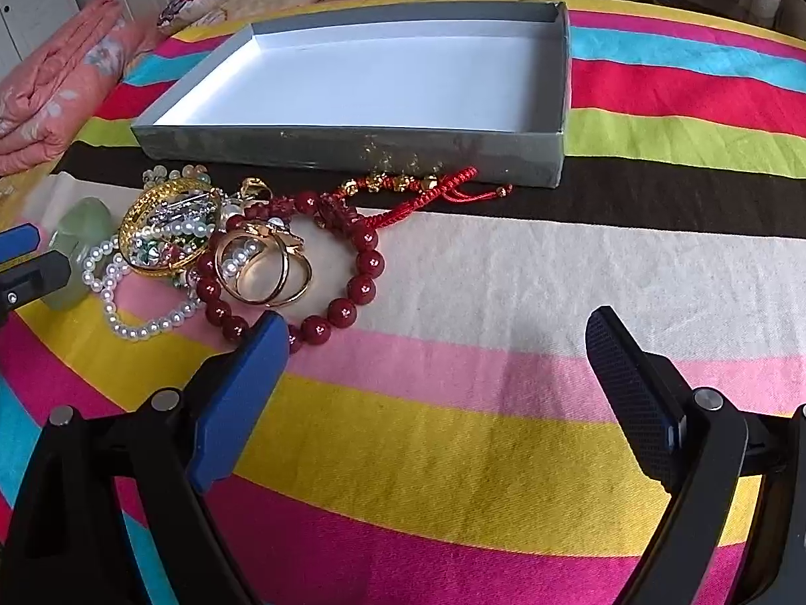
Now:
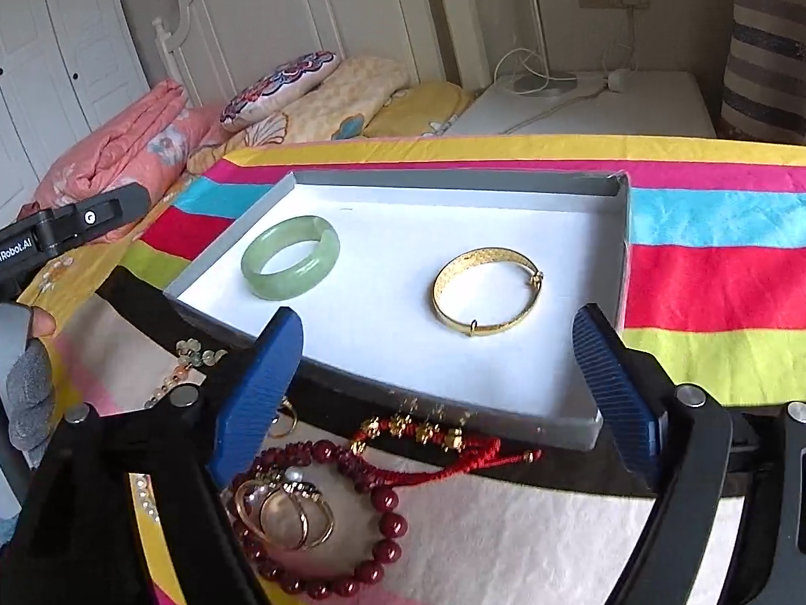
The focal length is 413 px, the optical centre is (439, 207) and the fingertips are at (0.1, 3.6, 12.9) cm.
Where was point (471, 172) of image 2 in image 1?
[421, 3]
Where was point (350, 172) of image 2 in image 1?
[304, 15]
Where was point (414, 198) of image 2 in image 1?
[367, 33]
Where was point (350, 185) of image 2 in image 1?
[307, 28]
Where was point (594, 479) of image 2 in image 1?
[565, 211]
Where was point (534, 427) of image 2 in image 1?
[504, 166]
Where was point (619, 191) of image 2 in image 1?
[557, 17]
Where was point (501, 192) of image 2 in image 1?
[449, 21]
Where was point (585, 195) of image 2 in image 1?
[527, 22]
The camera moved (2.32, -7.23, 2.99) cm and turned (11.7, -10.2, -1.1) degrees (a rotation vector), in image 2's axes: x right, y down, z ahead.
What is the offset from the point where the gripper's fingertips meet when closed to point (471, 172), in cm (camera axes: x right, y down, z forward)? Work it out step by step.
In image 1: (421, 3)
Lens distortion: too large to triangulate
Estimated depth ≈ 29.6 cm
Right of the camera = (x - centre x) · depth / focal length = (471 - 439) · 29.6 / 413 = 2.3 cm
Down from the camera = (y - centre y) · depth / focal length = (172 - 207) · 29.6 / 413 = -2.5 cm
From the fingertips = (right, down, depth) - fingertips = (2.3, -2.5, 29.6) - (0.1, 3.6, 12.9) = (2.2, -6.1, 16.7) cm
Would the fingertips close on that exact spot? no
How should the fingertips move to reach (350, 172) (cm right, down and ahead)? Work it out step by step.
In image 1: (304, 15)
Lens distortion: too large to triangulate
Estimated depth ≈ 34.5 cm
Right of the camera ≈ -7.6 cm
Down from the camera ≈ -3.0 cm
From the fingertips = (right, down, depth) - fingertips = (-7.6, -3.0, 34.5) - (0.1, 3.6, 12.9) = (-7.7, -6.6, 21.6) cm
Would the fingertips close on that exact spot? no
